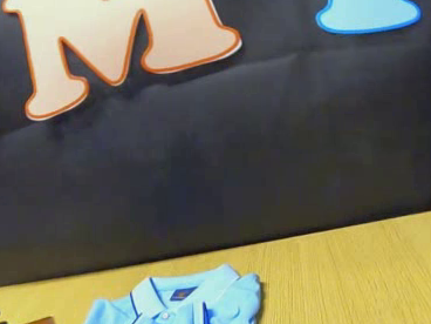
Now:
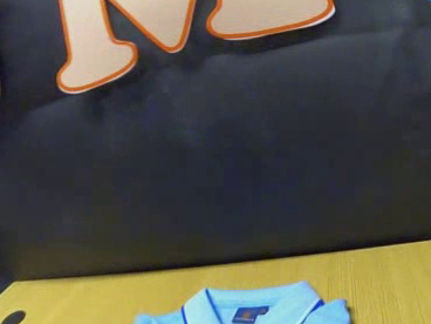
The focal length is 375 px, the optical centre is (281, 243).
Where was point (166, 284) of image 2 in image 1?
[118, 278]
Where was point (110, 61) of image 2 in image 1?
[67, 94]
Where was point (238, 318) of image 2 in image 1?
[175, 297]
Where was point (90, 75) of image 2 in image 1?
[52, 105]
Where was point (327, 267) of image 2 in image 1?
[248, 254]
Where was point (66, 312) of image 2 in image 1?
[34, 306]
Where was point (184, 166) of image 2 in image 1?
[128, 177]
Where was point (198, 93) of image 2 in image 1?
[136, 117]
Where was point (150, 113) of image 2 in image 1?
[99, 135]
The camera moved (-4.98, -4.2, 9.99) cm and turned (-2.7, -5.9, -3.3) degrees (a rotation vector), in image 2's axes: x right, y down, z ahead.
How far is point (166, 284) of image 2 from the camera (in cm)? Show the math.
Match in image 1: (118, 278)
Lens distortion: too large to triangulate
Estimated depth: about 50.8 cm
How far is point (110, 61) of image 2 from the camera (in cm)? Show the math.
Match in image 1: (67, 94)
Lens distortion: too large to triangulate
Estimated depth: about 36.1 cm
